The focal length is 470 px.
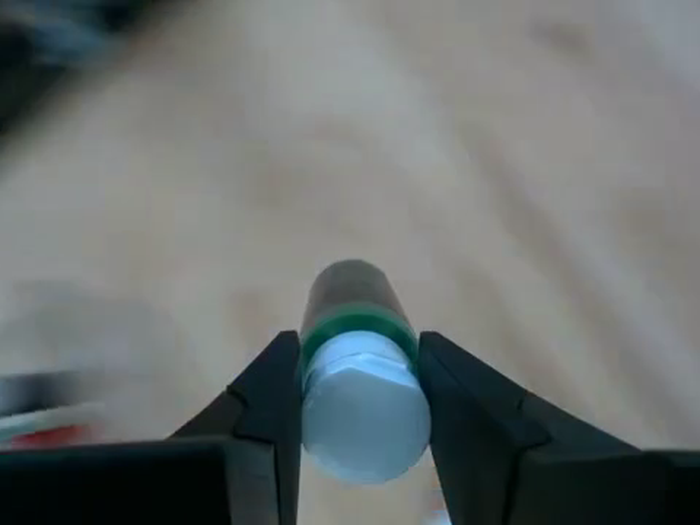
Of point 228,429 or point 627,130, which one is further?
point 627,130

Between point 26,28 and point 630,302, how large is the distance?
573mm

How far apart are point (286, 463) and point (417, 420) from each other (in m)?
0.03

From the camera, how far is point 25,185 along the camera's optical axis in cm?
45.7

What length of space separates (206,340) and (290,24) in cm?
27.2

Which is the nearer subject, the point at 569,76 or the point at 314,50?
the point at 569,76

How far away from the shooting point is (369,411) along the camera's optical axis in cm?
8.5

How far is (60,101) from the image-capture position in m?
0.46

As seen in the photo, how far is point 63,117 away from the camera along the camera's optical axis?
1.482 ft

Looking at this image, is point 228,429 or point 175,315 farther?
point 175,315

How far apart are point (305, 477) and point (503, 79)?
32.1 centimetres

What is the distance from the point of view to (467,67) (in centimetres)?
34.6

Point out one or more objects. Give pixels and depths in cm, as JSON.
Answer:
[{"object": "small green paint bottle", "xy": [356, 358], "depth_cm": 8.6}]

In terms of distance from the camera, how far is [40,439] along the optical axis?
1.195 ft

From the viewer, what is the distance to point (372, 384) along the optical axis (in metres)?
0.08

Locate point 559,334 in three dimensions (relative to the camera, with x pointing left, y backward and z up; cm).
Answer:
(-13.4, -31.1, -4.7)

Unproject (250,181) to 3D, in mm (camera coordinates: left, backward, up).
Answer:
(83, -386, 67)

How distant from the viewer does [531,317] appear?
12.47 inches
